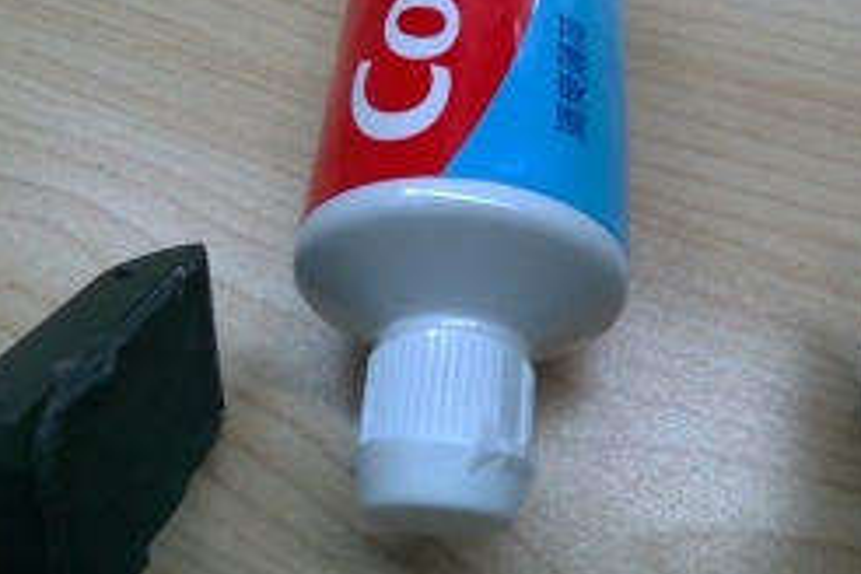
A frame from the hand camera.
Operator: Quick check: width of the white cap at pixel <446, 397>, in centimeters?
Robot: Approximately 1.6cm
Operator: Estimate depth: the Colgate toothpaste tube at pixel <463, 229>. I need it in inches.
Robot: Approximately 2.9in
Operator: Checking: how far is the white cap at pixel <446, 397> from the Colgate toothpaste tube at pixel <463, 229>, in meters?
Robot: Approximately 0.016m
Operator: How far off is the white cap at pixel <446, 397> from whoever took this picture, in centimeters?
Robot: Approximately 7.3cm
